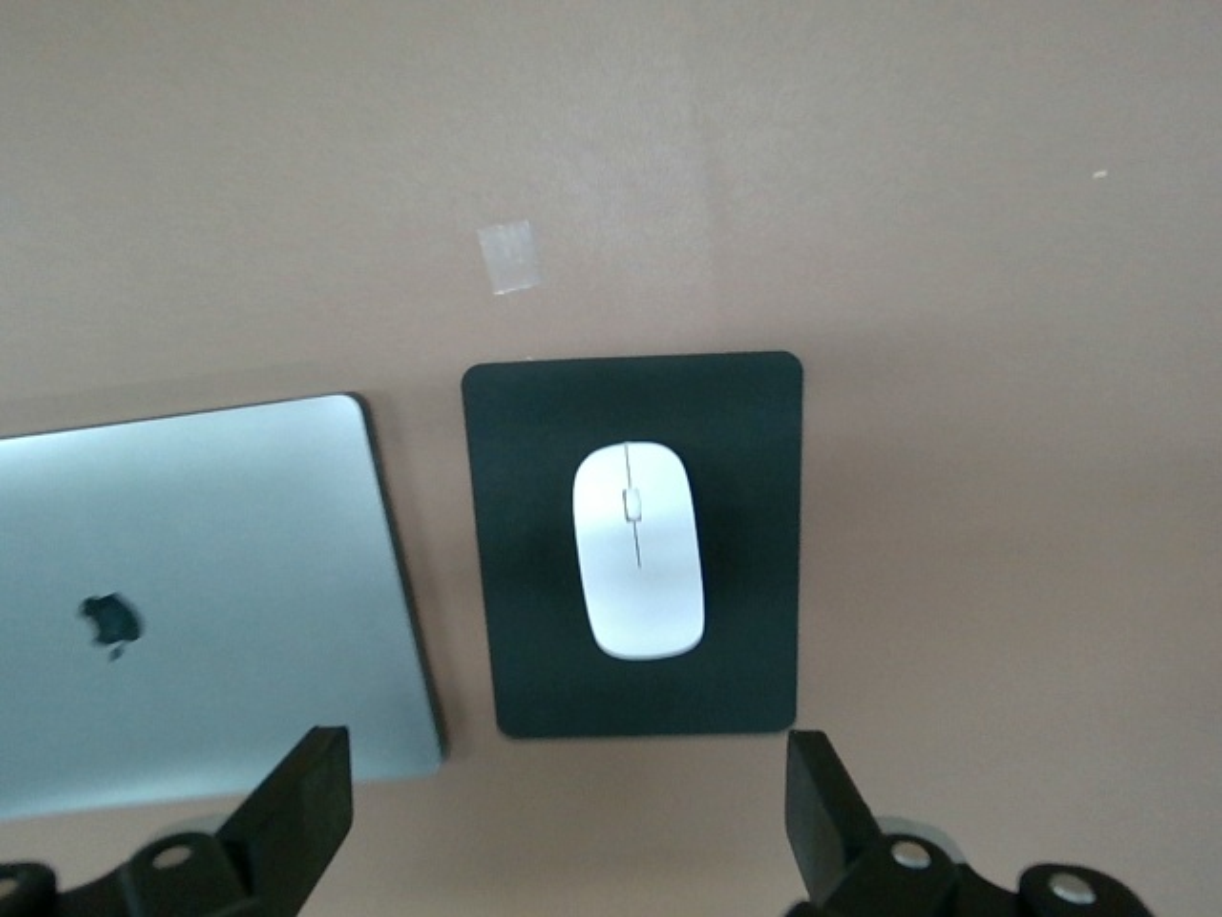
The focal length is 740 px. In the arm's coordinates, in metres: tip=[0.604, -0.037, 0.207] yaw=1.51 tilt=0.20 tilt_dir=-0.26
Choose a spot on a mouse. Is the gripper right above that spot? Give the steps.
Mouse: pixel (634, 514)
Going straight down, the gripper lands at: (611, 478)
Gap right in the image ≈ 0.011 m
Gap up in the image ≈ -0.017 m
Image right, in the arm's axes = (cos(yaw), sin(yaw)) = (cos(1.51), sin(1.51)) = (0.061, 0.998)
Image up, in the arm's axes = (-sin(yaw), cos(yaw)) = (-0.998, 0.061)
Move = gap right · image right + gap up · image up = 0.011 · (0.061, 0.998) + (-0.017) · (-0.998, 0.061) = (0.018, 0.010) m
Target = tip + move = (0.604, -0.037) + (0.018, 0.010) = (0.622, -0.027) m
Length of the move = √(0.018² + 0.010²) = 0.021 m
Lined up (within 0.02 m)? 0.021 ≥ 0.02, so no
